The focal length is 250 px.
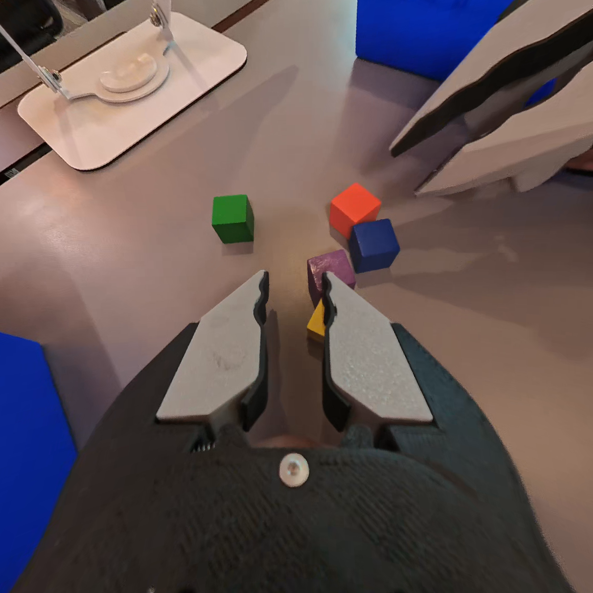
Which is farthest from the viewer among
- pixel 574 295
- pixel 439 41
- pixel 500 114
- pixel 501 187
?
pixel 439 41

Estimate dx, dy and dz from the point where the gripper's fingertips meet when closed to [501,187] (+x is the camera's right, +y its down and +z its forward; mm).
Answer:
(163, -72, 44)

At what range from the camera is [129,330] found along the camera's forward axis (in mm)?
182

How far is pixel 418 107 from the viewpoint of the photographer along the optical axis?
234 millimetres

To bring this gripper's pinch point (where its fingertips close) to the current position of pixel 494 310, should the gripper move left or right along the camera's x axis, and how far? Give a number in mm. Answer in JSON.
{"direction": "right", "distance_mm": 133}

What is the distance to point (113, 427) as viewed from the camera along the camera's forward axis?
6.1 cm

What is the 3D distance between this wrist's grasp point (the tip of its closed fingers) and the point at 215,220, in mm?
75

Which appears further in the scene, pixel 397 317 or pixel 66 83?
pixel 66 83

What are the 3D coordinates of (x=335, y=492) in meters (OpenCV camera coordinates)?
(0.007, 0.037, 0.047)

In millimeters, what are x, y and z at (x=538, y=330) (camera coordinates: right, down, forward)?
(154, 22, 159)

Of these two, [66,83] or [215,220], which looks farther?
[66,83]

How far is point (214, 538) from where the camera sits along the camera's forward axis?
0.041 meters

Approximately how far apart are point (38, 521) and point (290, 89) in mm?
365

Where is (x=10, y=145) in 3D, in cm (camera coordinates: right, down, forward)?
(-29.9, -15.8, 26.0)

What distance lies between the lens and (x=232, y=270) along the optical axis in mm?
192

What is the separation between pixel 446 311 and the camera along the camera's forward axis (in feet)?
0.552

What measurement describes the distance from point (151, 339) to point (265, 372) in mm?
140

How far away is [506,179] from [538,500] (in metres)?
0.215

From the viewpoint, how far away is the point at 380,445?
65 millimetres

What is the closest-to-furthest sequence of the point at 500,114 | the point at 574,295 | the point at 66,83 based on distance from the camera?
the point at 500,114 → the point at 574,295 → the point at 66,83

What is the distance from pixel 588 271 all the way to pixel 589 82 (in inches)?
5.22

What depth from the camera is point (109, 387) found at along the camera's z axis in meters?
0.169

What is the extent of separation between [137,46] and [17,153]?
18.2cm

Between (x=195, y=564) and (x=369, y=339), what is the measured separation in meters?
0.069

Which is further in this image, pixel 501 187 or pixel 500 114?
pixel 501 187

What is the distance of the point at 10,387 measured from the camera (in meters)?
0.141

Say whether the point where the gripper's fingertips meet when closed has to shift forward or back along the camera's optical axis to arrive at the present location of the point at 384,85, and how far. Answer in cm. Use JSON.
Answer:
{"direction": "forward", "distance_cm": 9.5}
